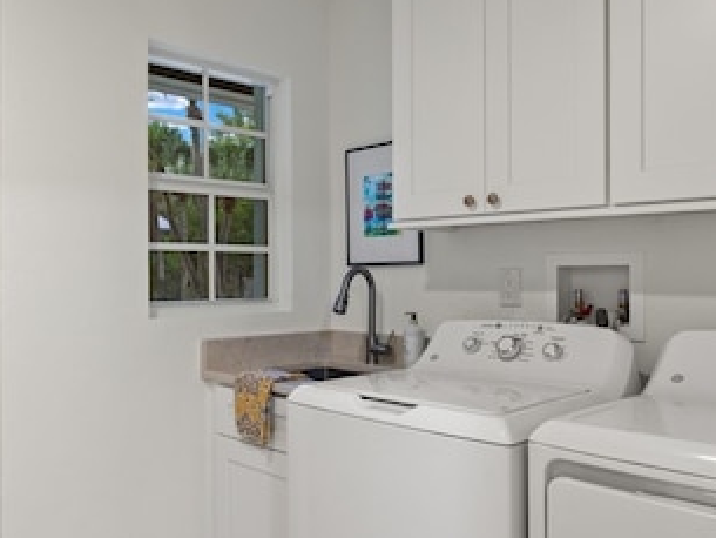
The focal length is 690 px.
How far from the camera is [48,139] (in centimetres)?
206

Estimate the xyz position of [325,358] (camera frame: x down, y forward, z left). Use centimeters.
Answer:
(37, 287, 15)

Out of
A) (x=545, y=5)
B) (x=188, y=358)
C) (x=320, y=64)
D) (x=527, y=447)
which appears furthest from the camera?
(x=320, y=64)

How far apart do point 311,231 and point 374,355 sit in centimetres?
60

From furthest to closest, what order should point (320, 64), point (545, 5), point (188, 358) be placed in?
1. point (320, 64)
2. point (188, 358)
3. point (545, 5)

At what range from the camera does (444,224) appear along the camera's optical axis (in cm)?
218

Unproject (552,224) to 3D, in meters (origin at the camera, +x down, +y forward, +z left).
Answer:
(-0.14, 2.25, -0.60)

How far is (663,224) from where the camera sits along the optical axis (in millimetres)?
2008

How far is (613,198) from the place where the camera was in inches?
71.1

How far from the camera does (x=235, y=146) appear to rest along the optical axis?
2.77 metres

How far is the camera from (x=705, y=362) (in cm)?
172

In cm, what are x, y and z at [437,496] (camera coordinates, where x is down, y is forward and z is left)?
(49, 150, -17)

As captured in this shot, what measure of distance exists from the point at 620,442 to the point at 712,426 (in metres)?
0.20

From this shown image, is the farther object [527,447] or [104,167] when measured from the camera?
[104,167]

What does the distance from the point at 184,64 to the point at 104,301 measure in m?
0.96

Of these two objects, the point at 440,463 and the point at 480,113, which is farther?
the point at 480,113

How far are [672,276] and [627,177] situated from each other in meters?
0.38

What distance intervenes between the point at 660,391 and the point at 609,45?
0.86 metres

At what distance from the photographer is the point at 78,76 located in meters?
2.14

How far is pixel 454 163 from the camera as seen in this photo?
2.11 metres

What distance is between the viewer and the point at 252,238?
281 cm

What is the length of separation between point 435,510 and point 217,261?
1486 mm

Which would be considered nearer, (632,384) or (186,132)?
(632,384)
